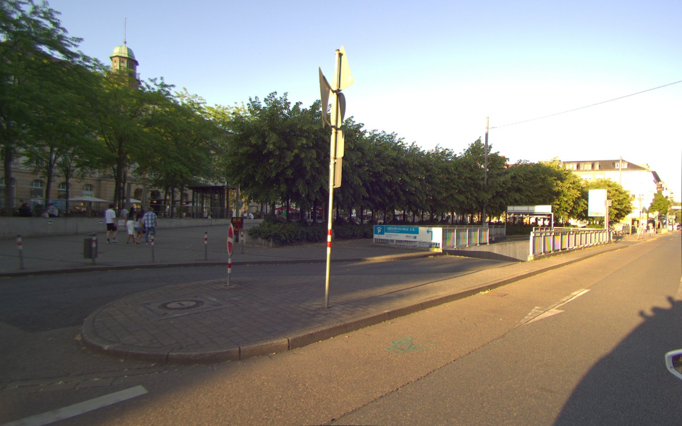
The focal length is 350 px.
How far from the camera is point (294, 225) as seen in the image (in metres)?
17.6

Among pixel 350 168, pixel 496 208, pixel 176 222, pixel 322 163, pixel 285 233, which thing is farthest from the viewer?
pixel 496 208

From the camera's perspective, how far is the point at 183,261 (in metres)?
11.3

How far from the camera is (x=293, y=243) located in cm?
1720

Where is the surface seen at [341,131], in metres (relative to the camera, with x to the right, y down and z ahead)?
(-0.04, -1.29, 5.60)

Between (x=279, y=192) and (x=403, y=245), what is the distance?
21.5 feet

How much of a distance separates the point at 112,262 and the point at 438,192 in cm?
2411

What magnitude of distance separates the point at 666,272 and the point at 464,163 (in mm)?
21797

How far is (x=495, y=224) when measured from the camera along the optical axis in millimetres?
31312

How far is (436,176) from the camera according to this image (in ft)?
98.9

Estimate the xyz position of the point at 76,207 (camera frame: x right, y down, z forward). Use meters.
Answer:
(-43.85, -1.25, 57.43)

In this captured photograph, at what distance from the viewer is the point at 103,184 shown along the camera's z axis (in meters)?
60.3

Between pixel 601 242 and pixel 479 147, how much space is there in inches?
521

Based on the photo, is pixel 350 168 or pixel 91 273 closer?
pixel 91 273

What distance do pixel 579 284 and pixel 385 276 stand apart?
495cm

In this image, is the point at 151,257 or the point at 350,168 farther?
the point at 350,168

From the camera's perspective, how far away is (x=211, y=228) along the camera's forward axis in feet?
84.8

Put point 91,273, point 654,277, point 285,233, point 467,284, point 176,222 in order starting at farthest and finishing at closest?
1. point 176,222
2. point 285,233
3. point 654,277
4. point 91,273
5. point 467,284

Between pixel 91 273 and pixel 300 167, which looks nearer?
pixel 91 273

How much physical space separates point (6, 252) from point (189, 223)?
17.5m

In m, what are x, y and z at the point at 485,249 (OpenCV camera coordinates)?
(8.09, 1.86, 19.92)

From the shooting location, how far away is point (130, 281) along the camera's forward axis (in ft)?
26.4

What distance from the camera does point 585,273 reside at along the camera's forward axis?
1060 cm
